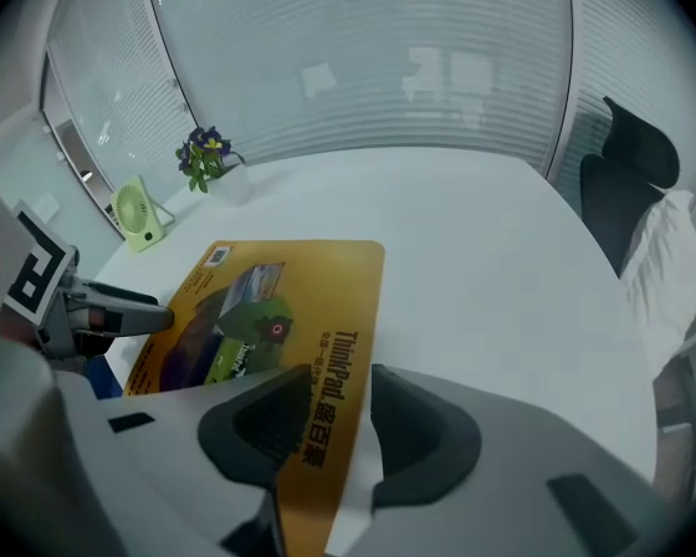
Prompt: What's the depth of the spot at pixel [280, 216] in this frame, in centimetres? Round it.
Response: 25 cm from the camera.

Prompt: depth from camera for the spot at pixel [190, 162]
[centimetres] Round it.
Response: 21 cm from the camera.

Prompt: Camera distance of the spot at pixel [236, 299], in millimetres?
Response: I'd say 167 mm.

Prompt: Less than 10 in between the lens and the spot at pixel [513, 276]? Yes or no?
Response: Yes.

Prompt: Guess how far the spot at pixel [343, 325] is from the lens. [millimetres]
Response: Roughly 136 mm.

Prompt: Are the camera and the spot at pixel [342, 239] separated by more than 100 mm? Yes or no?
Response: Yes.

